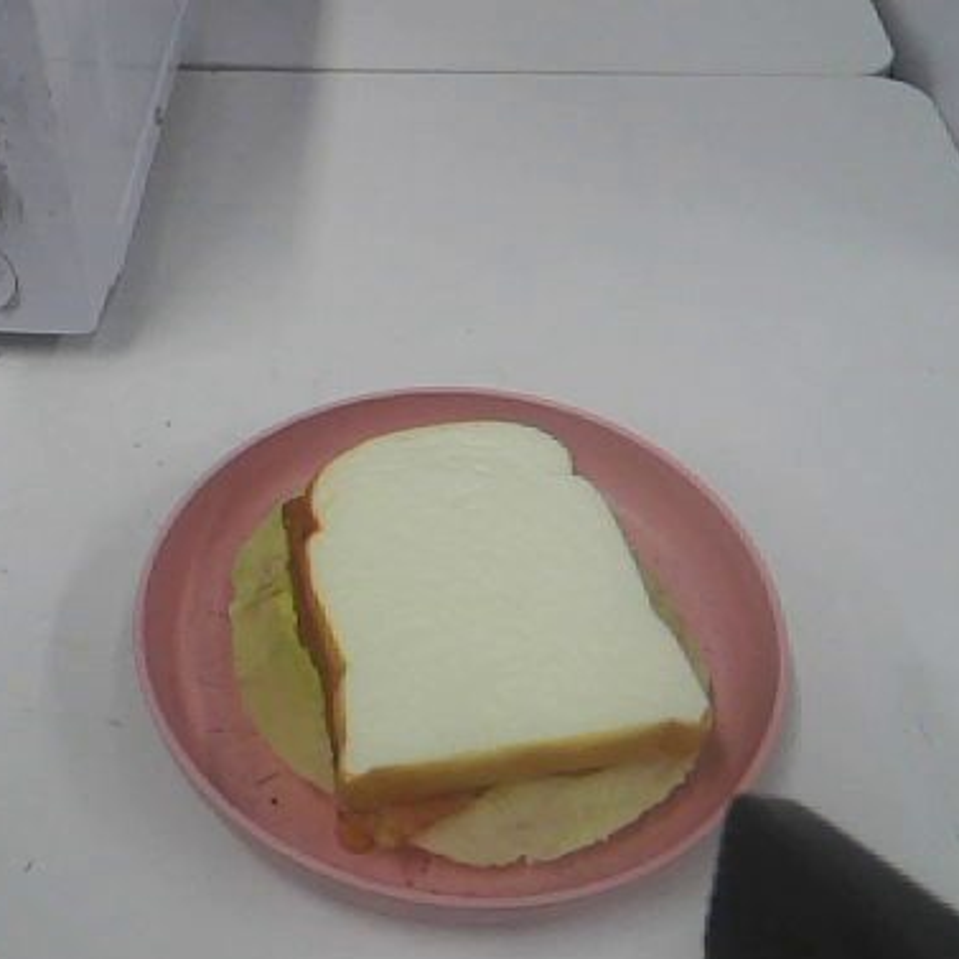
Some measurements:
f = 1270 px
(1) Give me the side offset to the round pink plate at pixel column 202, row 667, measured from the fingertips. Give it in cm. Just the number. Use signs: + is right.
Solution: -3.8
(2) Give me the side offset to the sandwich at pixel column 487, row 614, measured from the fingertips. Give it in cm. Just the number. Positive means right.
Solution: 5.2
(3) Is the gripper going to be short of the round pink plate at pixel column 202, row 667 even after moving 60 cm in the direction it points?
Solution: No.
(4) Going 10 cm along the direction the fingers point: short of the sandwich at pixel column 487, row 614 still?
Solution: Yes.
